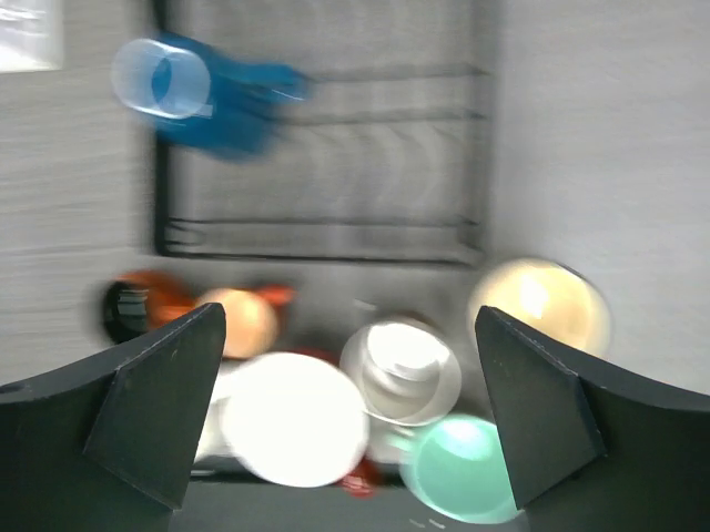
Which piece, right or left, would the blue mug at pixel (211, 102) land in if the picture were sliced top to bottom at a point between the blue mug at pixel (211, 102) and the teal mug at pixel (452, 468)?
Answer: left
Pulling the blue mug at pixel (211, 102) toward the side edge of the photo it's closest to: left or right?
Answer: left
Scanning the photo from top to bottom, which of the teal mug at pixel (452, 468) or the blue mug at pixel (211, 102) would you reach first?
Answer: the blue mug
